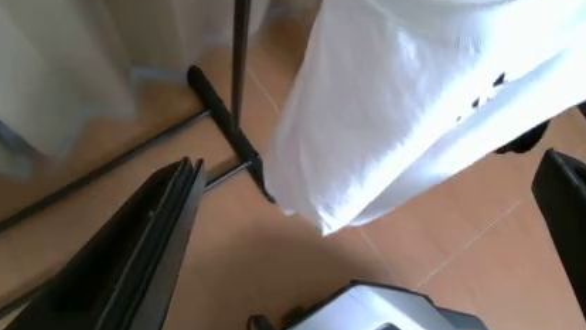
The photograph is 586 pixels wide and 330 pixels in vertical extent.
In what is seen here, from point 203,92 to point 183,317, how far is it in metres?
0.57

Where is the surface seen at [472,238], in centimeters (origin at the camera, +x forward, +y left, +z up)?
(125.5, -50.7, -20.8)

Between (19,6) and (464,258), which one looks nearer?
(19,6)

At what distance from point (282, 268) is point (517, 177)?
759 millimetres

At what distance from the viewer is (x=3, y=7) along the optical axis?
0.74 m

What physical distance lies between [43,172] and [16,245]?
0.593ft

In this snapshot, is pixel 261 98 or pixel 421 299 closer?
pixel 421 299

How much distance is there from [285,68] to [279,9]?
17.1 centimetres

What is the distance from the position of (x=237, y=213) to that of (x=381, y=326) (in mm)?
476

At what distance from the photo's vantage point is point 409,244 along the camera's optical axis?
4.020 ft

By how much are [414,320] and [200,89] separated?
2.591 ft

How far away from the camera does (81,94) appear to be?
107.2cm

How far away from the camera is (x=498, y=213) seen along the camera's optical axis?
4.235ft

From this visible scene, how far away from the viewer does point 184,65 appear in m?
1.19

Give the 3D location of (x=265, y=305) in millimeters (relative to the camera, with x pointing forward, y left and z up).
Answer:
(1124, 67, -345)

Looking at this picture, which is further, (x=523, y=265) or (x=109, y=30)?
(x=523, y=265)

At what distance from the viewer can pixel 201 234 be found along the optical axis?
45.49 inches

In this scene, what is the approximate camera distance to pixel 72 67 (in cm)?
95.1

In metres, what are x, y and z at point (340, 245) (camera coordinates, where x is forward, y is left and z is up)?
(1.196, -0.125, -0.213)

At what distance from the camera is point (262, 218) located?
119.1 centimetres

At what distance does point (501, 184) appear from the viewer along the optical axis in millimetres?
1320
